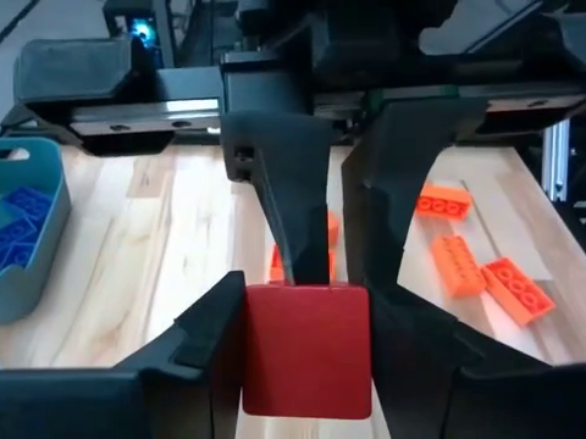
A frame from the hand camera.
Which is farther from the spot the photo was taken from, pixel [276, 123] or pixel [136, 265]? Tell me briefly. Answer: Pixel [136, 265], by depth.
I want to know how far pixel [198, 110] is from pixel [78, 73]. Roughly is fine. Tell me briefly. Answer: About 4 centimetres, straight-line.
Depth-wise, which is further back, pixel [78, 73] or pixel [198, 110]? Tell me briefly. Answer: Probably pixel [198, 110].
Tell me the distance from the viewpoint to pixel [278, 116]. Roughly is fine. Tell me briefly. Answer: About 11 centimetres from the camera.
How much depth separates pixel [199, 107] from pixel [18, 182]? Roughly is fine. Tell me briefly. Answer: 33 centimetres behind.
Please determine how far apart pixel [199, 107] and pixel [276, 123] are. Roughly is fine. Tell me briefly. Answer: Somewhere around 3 centimetres.
